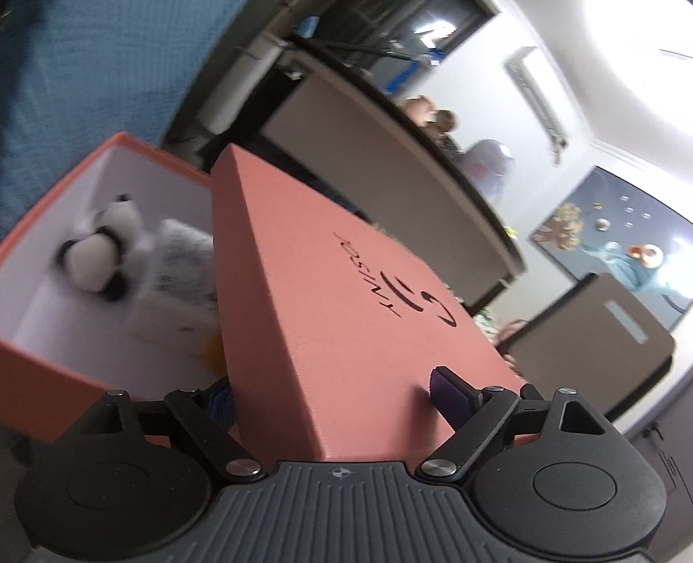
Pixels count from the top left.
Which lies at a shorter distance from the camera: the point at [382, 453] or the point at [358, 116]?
the point at [382, 453]
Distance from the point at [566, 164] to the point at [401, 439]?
132.0 inches
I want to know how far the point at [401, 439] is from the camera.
4.2 inches
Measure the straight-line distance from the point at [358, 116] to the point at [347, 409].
22.3 inches
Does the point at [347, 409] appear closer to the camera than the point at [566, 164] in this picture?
yes
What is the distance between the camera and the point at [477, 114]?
88.4 inches
